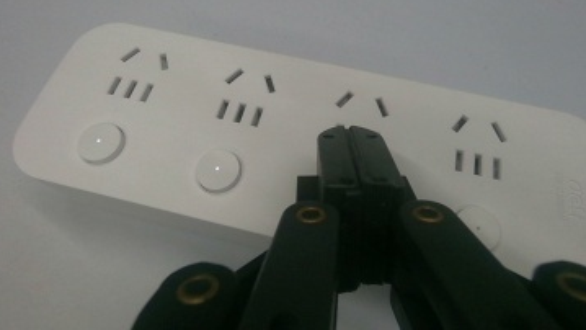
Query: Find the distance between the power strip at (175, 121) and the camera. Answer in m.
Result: 0.124 meters
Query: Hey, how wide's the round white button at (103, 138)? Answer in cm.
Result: 1.5 centimeters
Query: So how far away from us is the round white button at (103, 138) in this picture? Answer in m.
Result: 0.119 meters
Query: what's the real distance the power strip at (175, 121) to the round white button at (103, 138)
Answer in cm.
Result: 2.4 centimeters
